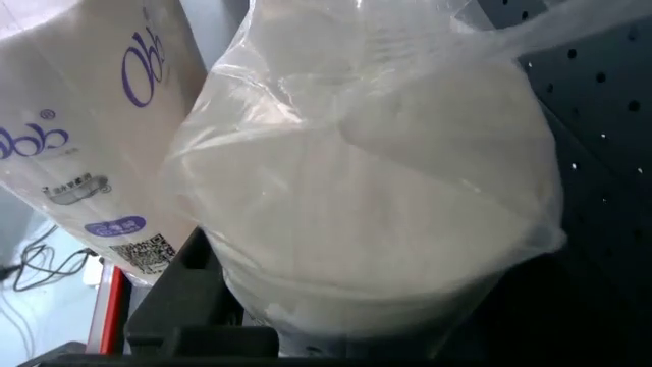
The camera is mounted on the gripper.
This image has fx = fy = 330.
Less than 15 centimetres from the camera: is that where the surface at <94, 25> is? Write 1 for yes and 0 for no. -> 1
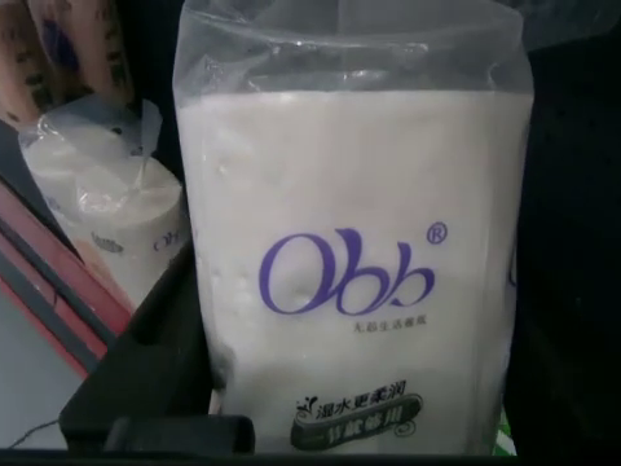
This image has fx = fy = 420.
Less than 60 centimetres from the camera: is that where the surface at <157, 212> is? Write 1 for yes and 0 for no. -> 1
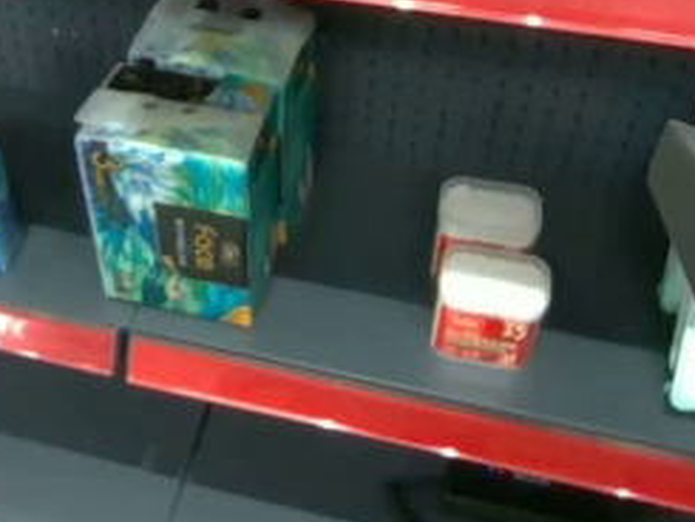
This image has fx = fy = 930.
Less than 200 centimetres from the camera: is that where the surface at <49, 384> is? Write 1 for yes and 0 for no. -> 1
